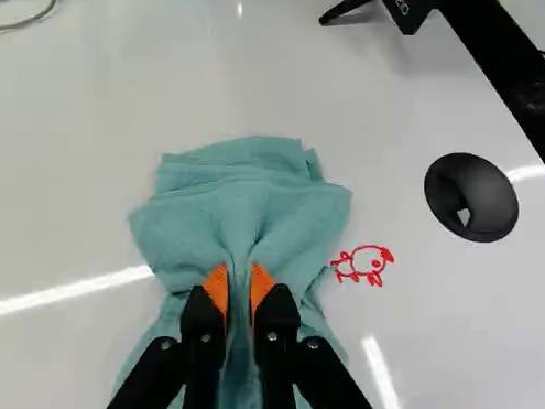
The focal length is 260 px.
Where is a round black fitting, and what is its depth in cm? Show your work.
Location: (472, 196)
Endpoints: (434, 160), (508, 234)
Size in pixels = sqrt((508 - 434)**2 + (234 - 160)**2) = 105 px
Physical size ~ 9.1 cm
Depth = focal length * physical size / size in pixels = 260 * 9.1 / 105 = 22.5 cm
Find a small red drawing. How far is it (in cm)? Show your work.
Location: (361, 264)
Endpoints: (333, 260), (384, 267)
Size in pixels = sqrt((384 - 333)**2 + (267 - 260)**2) = 51 px
Physical size ~ 4.4 cm
Depth = focal length * physical size / size in pixels = 260 * 4.4 / 51 = 22.4 cm
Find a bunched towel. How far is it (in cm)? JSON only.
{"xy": [248, 194], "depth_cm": 20.5}
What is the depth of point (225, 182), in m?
0.21
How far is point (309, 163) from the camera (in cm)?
24.6
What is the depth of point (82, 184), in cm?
23.9
